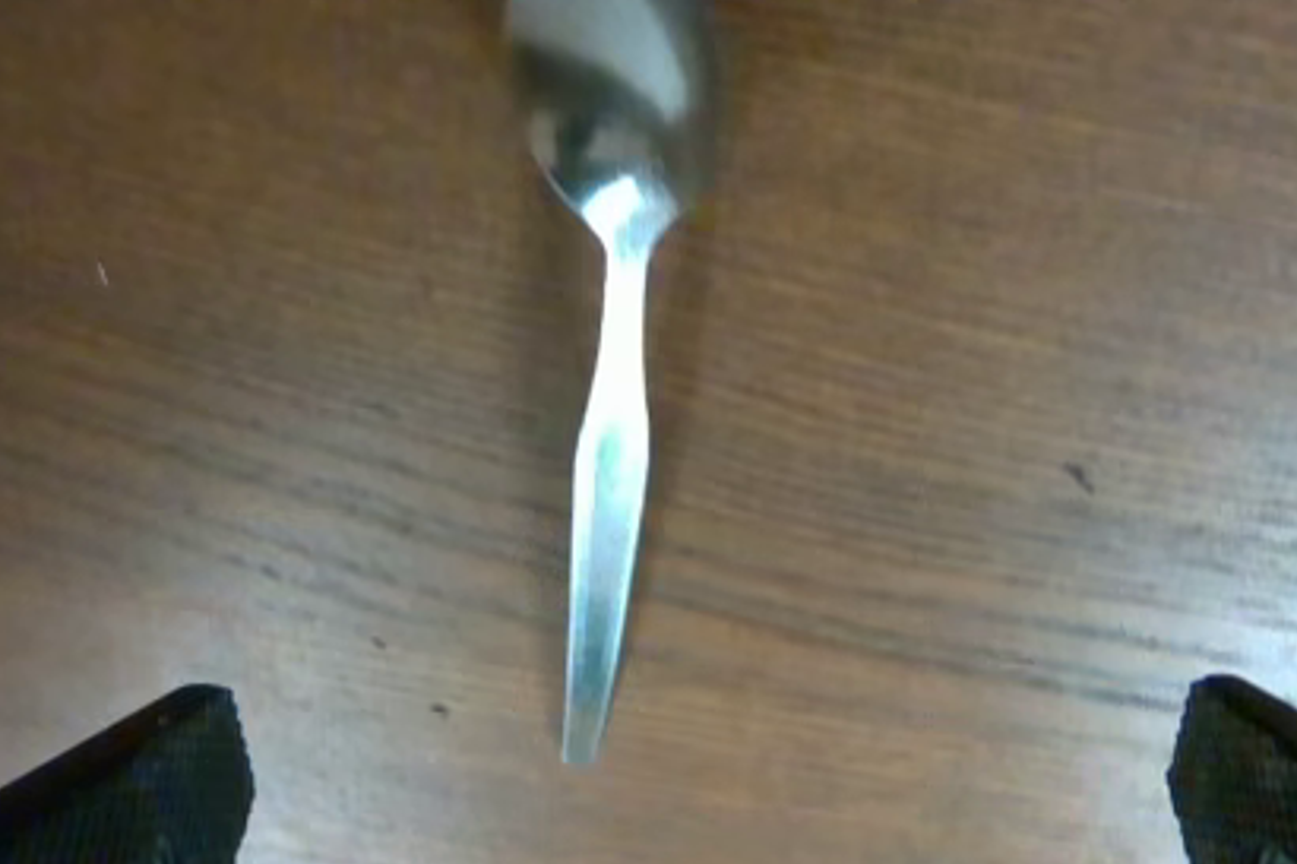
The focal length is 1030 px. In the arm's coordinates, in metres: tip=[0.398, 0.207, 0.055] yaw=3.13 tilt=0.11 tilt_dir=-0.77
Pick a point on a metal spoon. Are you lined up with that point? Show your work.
Metal spoon: at (605, 17)
Going straight down, the gripper lands at: (746, 440)
Gap right in the image ≈ -0.019 m
Gap up in the image ≈ 0.061 m
Image right, in the arm's axes = (cos(yaw), sin(yaw)) = (cos(3.13), sin(3.13)) = (-1.000, 0.012)
Image up, in the arm's axes = (-sin(yaw), cos(yaw)) = (-0.012, -1.000)
Move = gap right × image right + gap up × image up = -0.019 × (-1.000, 0.012) + 0.061 × (-0.012, -1.000) = (0.018, -0.061) m
Goal = tip + move = (0.398, 0.207) + (0.018, -0.061) = (0.416, 0.146) m
Length of the move = √(0.018² + (-0.061)²) = 0.064 m
Lined up (within 0.02 m)? 0.064 ≥ 0.02, so no
